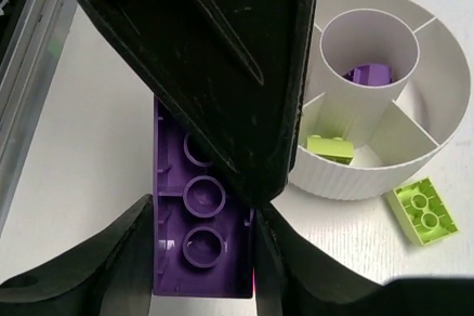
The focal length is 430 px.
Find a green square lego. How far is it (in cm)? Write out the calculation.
Pixel: (420, 211)
Opposite edges: (401, 224), (442, 202)
Apparent span = √((442 − 401)² + (224 − 202)²) = 47 px
Real span ≈ 3.6 cm
Distance from the camera = focal length × real span ÷ apparent span = 430 × 3.6 ÷ 47 = 32.9 cm
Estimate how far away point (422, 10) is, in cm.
30.8
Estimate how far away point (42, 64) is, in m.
0.427
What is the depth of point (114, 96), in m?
0.403
